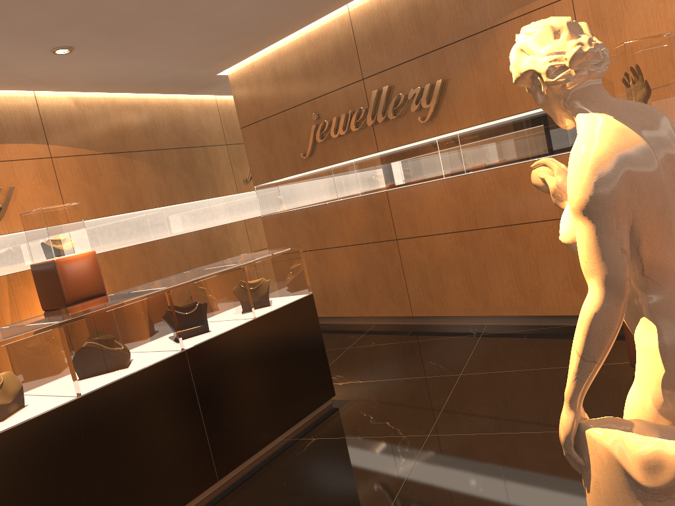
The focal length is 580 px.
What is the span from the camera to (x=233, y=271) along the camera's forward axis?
3.70m

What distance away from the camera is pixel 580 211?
1226mm

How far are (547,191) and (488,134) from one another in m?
3.54

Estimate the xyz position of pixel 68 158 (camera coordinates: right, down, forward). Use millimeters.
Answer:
(-3058, -1077, 6654)

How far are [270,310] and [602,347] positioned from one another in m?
2.88

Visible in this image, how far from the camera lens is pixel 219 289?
359cm

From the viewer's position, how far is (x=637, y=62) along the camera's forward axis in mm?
3200

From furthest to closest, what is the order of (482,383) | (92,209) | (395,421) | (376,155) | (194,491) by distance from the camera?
1. (92,209)
2. (376,155)
3. (482,383)
4. (395,421)
5. (194,491)

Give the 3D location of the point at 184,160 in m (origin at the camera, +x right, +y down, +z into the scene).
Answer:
(-2.11, -1.27, 8.05)

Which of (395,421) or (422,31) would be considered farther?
(422,31)

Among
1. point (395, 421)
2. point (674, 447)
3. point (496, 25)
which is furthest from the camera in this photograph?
point (496, 25)

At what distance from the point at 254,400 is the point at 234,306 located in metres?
0.61

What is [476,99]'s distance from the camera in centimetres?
509

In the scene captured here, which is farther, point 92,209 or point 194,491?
point 92,209

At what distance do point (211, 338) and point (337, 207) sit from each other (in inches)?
130

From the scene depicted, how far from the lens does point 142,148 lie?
7495 millimetres

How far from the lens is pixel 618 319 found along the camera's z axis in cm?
124

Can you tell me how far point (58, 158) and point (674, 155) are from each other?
21.6 ft

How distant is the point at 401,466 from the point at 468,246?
108 inches

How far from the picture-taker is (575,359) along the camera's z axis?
1.29 meters

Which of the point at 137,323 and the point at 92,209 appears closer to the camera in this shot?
the point at 137,323

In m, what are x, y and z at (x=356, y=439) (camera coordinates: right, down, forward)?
(0.12, 1.17, 3.68)

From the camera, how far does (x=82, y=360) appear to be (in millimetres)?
2816
